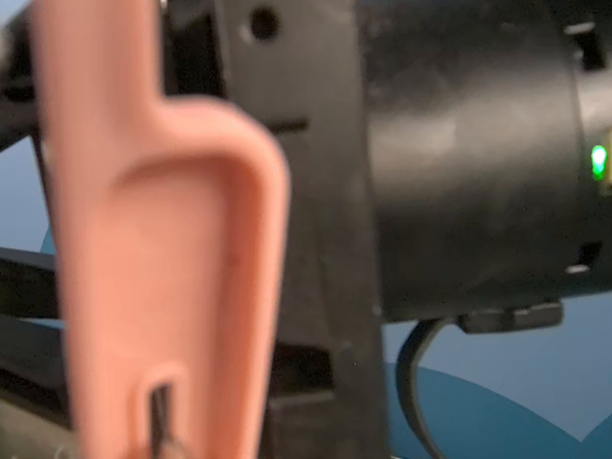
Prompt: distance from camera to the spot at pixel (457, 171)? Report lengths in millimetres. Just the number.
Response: 81

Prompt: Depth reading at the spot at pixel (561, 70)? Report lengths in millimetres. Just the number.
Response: 85

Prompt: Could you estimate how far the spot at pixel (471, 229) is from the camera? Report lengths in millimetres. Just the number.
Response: 84

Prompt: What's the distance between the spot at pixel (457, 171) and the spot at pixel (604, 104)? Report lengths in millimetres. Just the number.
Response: 22

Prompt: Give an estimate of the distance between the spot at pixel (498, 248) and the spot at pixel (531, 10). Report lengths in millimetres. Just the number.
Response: 32

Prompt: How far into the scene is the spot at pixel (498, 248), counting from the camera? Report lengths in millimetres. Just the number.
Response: 88

